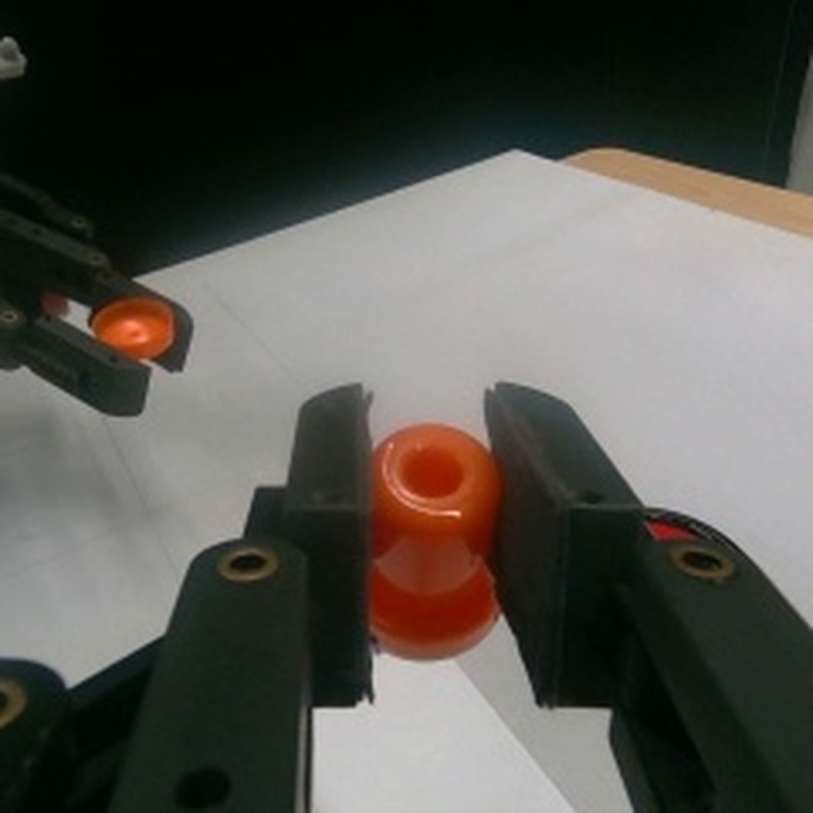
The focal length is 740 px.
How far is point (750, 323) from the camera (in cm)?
35.7
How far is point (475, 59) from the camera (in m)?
0.901
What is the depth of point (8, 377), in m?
0.421
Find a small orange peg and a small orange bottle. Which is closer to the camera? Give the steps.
Small orange peg: pixel (133, 326), depth ≈ 24.7 cm
Small orange bottle: pixel (431, 465), depth ≈ 8.7 cm
Depths: 8.7 < 24.7
Answer: small orange bottle
